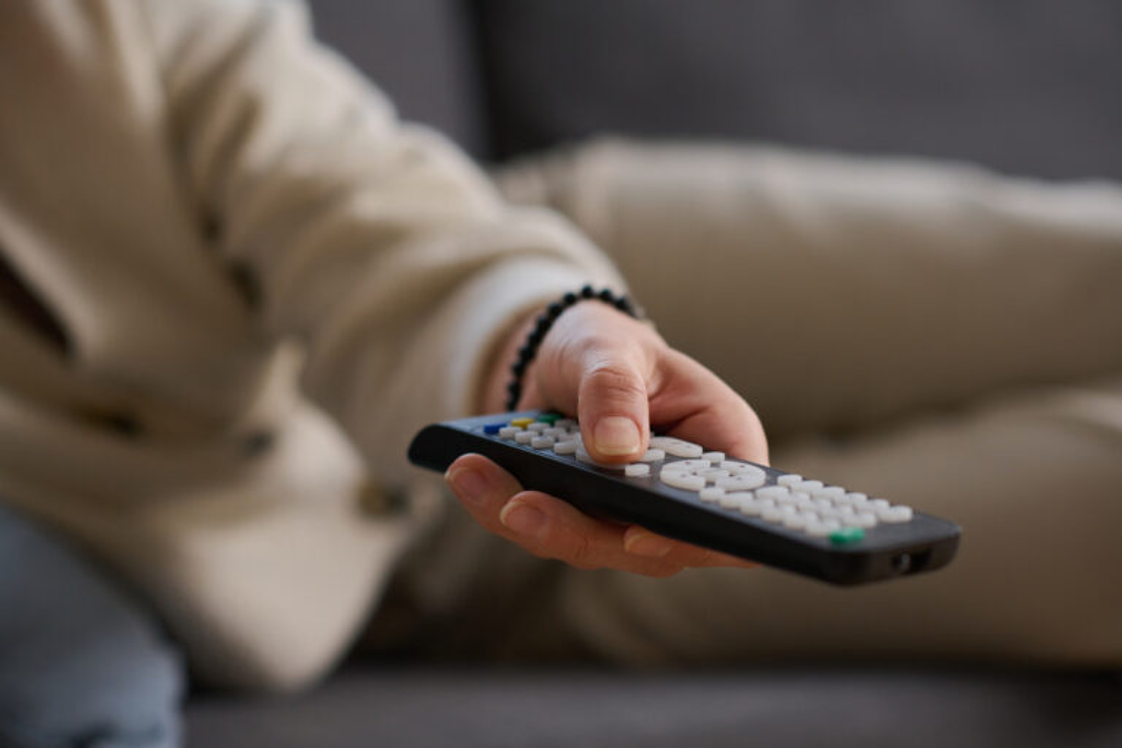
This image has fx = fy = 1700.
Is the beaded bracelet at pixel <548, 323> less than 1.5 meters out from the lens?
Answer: yes
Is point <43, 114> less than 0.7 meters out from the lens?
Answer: no
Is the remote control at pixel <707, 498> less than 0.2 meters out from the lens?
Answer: no
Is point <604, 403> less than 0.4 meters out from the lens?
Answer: no
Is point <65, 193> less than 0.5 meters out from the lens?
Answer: no
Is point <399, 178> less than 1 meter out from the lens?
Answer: yes
